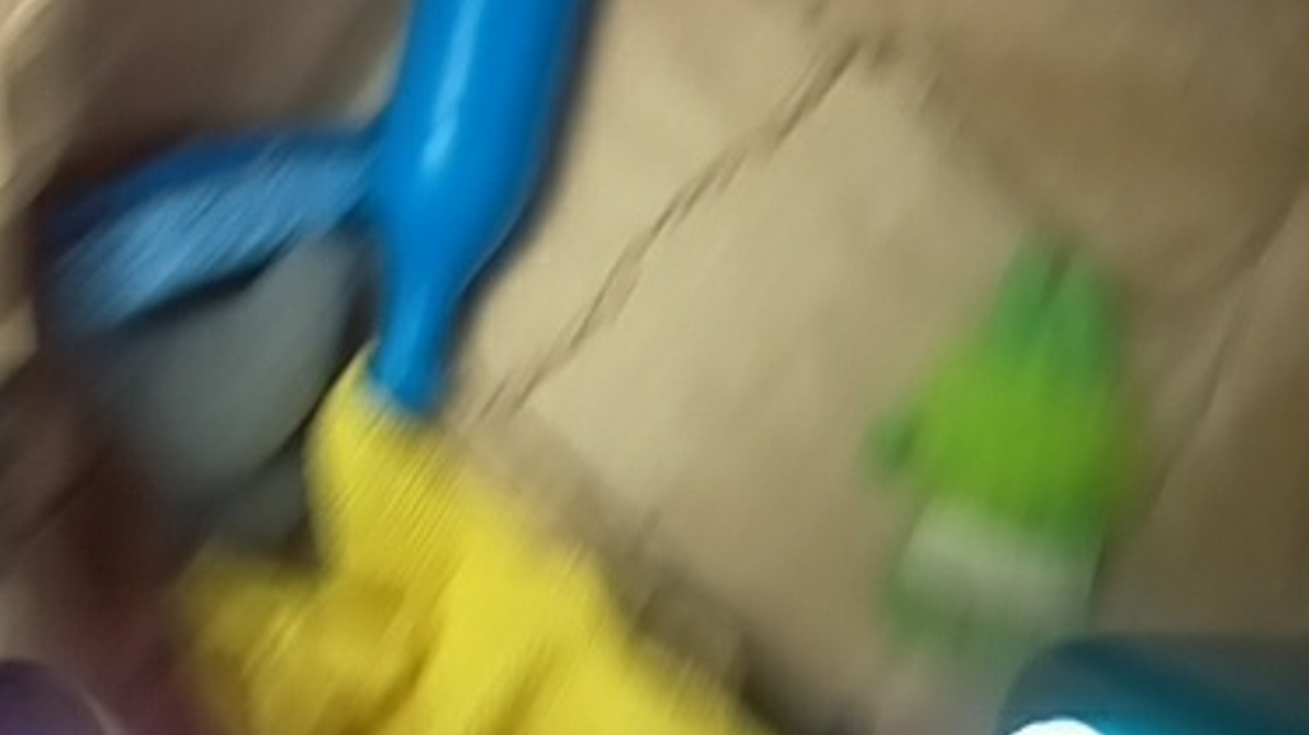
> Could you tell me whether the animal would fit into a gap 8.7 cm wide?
Yes
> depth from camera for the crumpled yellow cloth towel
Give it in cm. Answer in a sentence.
The scene depth at the crumpled yellow cloth towel is 22.0 cm.
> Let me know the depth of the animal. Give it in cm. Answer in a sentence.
From the viewpoint of this photo, the animal is 19.9 cm away.
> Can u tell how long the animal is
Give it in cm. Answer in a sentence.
In the real world, the longest dimension of the animal is about 7.5 cm.
